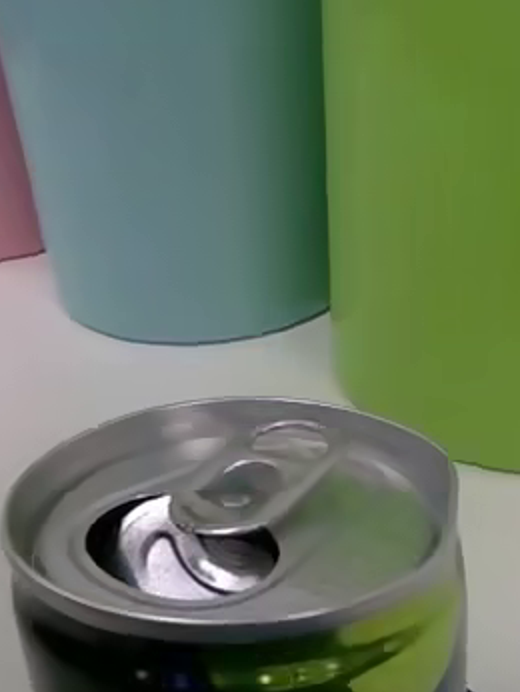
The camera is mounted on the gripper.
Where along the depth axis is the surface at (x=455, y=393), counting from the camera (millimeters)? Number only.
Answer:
251
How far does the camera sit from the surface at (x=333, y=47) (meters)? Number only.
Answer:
0.25
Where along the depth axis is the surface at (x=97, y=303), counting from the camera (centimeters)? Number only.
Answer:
35
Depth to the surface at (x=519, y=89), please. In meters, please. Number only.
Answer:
0.20
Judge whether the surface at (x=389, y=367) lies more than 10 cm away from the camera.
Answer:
Yes.
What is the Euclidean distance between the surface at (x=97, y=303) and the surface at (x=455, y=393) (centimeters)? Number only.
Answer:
17
